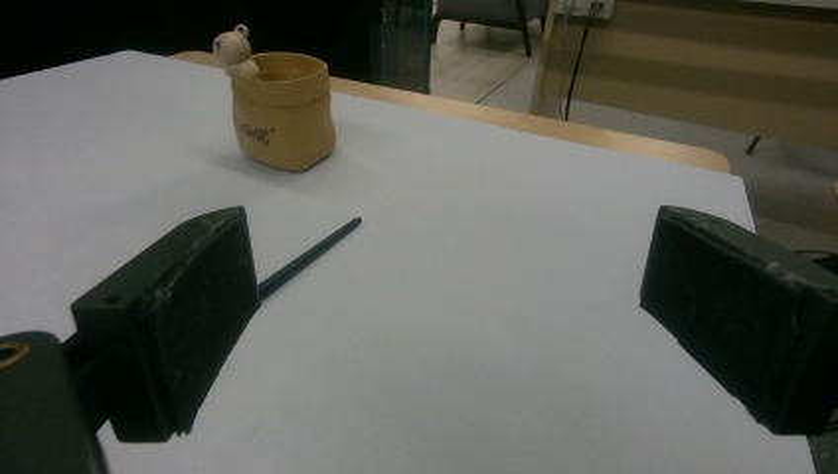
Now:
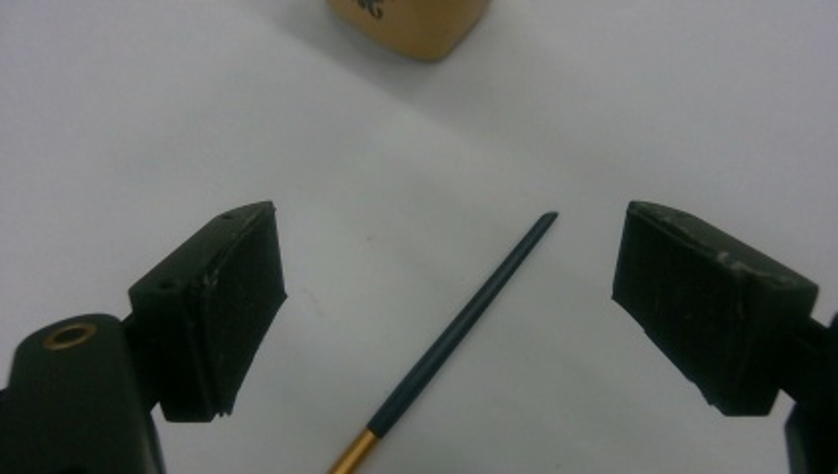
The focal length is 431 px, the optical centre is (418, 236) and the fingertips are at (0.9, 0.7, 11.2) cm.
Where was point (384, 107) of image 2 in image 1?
[269, 189]
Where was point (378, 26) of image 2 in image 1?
[267, 151]
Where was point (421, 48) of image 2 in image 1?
[292, 163]
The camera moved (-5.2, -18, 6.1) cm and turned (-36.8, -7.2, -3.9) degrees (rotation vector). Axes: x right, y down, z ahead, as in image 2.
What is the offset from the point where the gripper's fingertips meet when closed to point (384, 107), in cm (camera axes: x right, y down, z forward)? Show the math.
Same point in image 1: (269, 189)
Lens distortion: small
With the camera's turn undone = (269, 189) rotated by (36.8, 7.2, 3.9) degrees = (304, -169)
Shift in y = -169 - 107 = -276 px
Pixels from centre = -169 - 236 = -405 px
Depth = (focal length × move down - pixels from centre × move ahead) / shift = (431 × (-18) - (-405) × 6.1) / (-276) = (-7758 - (-2470.5)) / (-276) = -5287.5 / (-276) = 19.2 cm
Right of the camera = (x - centre x) × depth / focal length = (384 - 418) × 19.2 / 431 = -1.5 cm
Down from the camera = (y - centre y) × depth / focal length = (107 - 236) × 19.2 / 431 = -5.7 cm
From the fingertips = (right, down, depth) - fingertips = (-1.5, -5.7, 19.2) - (0.9, 0.7, 11.2) = (-2.4, -6.4, 8.0) cm
Would the fingertips close on that exact spot? no
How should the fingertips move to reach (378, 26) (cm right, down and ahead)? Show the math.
Same point in image 1: (267, 151)
Lens distortion: small
With the camera's turn undone = (267, 151) rotated by (36.8, 7.2, 3.9) degrees = (294, -242)
Shift in y = -242 - 26 = -268 px
Pixels from centre = -242 - 236 = -478 px
Depth = (focal length × move down - pixels from centre × move ahead) / shift = (431 × (-18) - (-478) × 6.1) / (-268) = (-7758 - (-2915.8)) / (-268) = -4842.2 / (-268) = 18.1 cm
Right of the camera = (x - centre x) × depth / focal length = (378 - 418) × 18.1 / 431 = -1.7 cm
Down from the camera = (y - centre y) × depth / focal length = (26 - 236) × 18.1 / 431 = -8.8 cm
From the fingertips = (right, down, depth) - fingertips = (-1.7, -8.8, 18.1) - (0.9, 0.7, 11.2) = (-2.6, -9.5, 6.9) cm
Would the fingertips close on that exact spot? no
